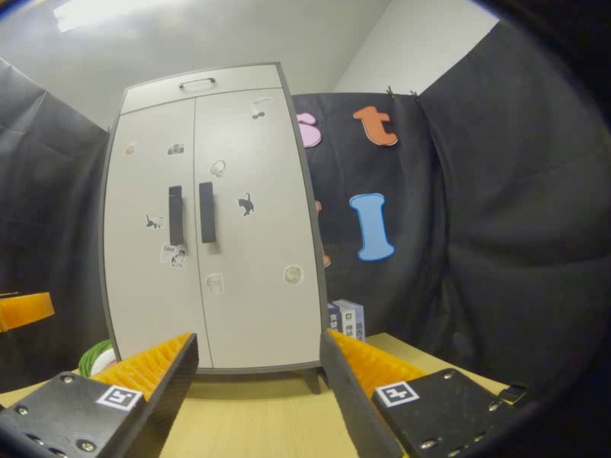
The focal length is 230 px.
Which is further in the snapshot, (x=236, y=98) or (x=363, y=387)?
(x=236, y=98)

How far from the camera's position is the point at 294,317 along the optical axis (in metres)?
0.391

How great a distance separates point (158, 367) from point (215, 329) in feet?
1.075

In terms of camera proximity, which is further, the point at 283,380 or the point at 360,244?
the point at 360,244

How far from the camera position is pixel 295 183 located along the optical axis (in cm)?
44.0

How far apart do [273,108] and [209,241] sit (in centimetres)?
38.3

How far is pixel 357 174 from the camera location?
0.926m

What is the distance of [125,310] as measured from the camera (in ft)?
1.064

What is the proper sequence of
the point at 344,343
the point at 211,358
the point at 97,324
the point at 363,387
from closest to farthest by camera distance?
the point at 363,387
the point at 344,343
the point at 211,358
the point at 97,324

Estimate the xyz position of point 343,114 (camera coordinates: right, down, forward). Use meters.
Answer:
(0.216, -0.619, 0.952)

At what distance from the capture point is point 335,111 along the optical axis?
95.5cm

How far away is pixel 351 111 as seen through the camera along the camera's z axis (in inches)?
37.45

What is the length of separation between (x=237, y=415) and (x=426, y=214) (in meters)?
1.018

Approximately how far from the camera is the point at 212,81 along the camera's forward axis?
462mm

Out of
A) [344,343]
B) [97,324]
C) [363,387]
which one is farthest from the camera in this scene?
[97,324]

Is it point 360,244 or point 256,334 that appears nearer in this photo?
point 256,334

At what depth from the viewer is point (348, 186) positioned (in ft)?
3.023

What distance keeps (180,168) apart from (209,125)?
0.465 ft

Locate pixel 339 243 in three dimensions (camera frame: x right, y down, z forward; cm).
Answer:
(13.6, 6.3, 89.9)

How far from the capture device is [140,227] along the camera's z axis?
365 millimetres

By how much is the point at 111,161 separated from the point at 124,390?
1.877ft

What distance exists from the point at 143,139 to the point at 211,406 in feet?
2.415

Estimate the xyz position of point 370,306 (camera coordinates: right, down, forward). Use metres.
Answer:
(0.283, 0.352, 0.874)
